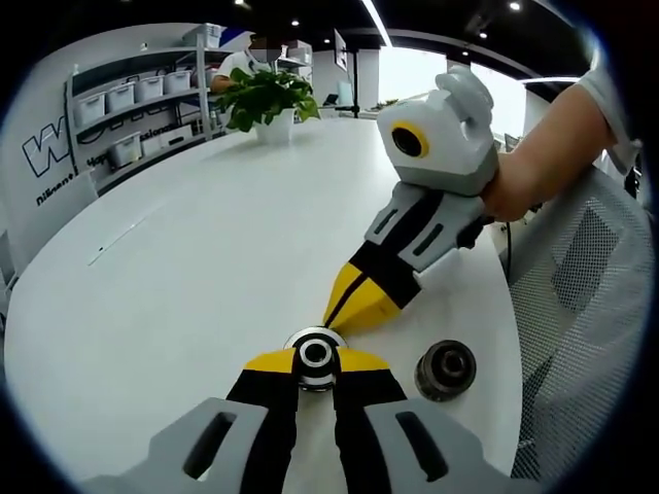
I want to know how far pixel (285,166) is from the camera.
About 47.1 cm
How much further from the camera does pixel (194,268) appear to be than pixel (396,353)?
About 6.9 cm
What's the z-distance of pixel (393,357) from the camera?
About 13.7 cm
Looking at this photo, what's the depth of pixel (456,262)?
About 21.4 cm
Give me the difference in range between pixel (201,321) and pixel (298,414), the first being farther.
About 5.1 cm
